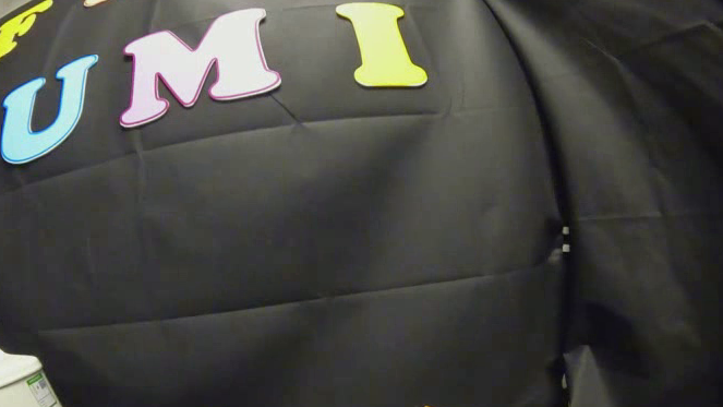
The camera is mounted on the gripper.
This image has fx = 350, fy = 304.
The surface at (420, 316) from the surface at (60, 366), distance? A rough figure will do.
roughly 34 inches
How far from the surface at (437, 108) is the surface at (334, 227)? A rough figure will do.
roughly 14 inches
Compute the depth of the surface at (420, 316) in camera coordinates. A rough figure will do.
roughly 25 inches
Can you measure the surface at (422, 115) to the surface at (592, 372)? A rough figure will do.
roughly 30 inches
